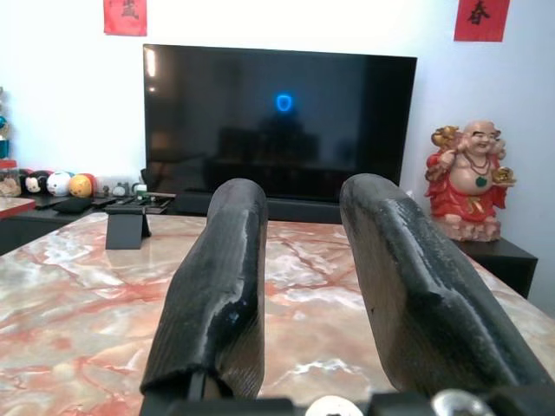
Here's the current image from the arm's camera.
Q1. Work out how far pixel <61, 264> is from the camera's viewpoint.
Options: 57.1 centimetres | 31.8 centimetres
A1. 57.1 centimetres

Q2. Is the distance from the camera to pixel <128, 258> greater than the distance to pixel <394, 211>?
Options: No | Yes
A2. Yes

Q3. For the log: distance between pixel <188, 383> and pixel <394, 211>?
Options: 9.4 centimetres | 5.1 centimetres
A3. 5.1 centimetres

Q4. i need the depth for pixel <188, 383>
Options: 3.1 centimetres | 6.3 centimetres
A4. 6.3 centimetres

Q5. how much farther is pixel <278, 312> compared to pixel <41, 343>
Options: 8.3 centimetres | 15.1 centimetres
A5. 8.3 centimetres

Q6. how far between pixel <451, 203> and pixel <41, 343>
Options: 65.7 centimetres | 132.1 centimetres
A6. 132.1 centimetres

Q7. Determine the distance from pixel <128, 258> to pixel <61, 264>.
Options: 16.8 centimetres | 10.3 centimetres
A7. 10.3 centimetres

